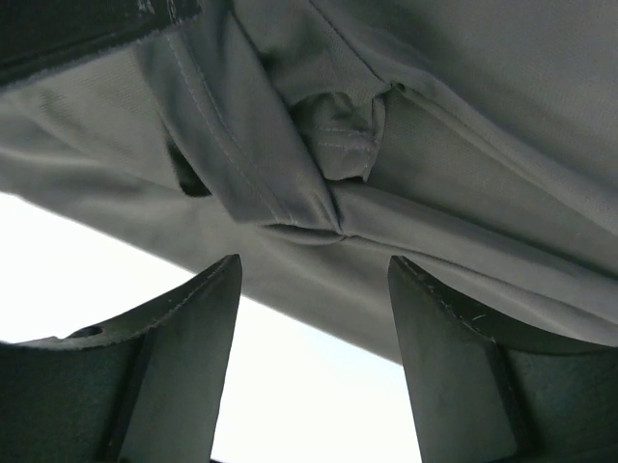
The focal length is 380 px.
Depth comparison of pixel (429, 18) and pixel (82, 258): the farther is pixel (82, 258).
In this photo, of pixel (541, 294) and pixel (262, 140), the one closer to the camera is pixel (262, 140).
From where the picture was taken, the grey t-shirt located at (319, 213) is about 178 millimetres away.
